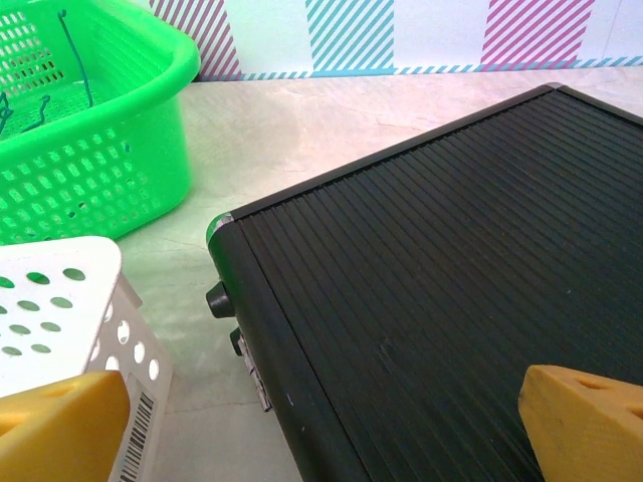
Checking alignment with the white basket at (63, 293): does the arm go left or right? left
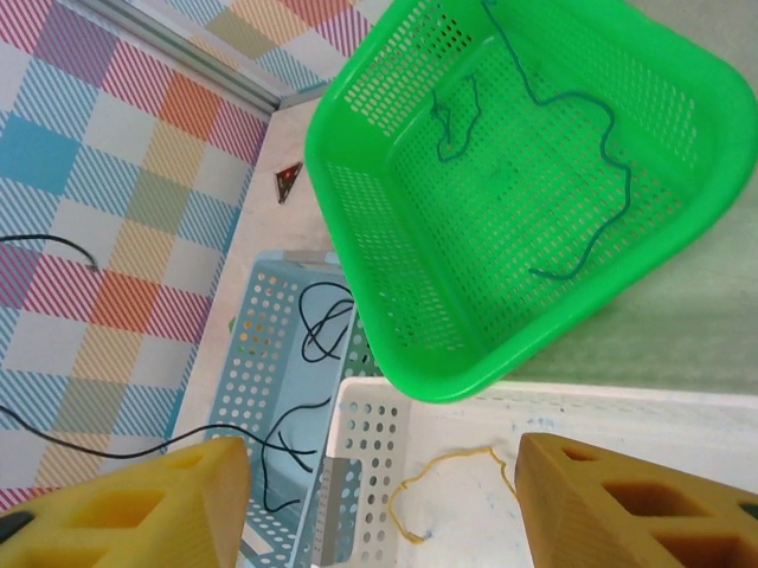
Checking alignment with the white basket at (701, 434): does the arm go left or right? right
